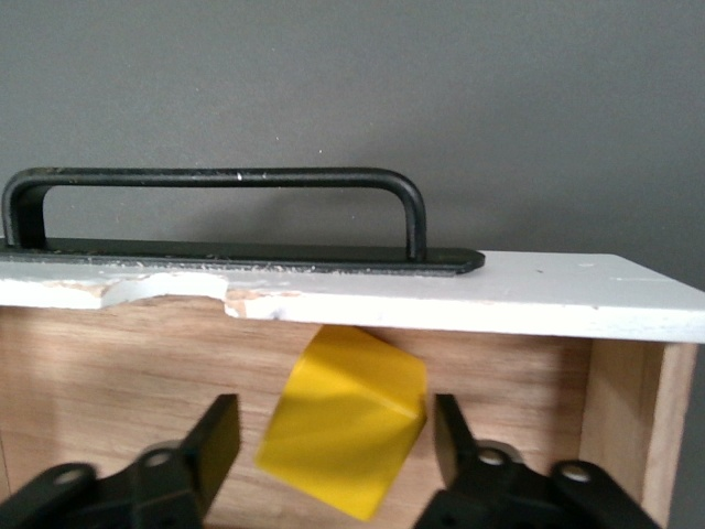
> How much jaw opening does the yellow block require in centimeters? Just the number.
4.8
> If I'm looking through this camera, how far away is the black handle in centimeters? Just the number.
15.8
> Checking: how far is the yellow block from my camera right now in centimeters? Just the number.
14.7
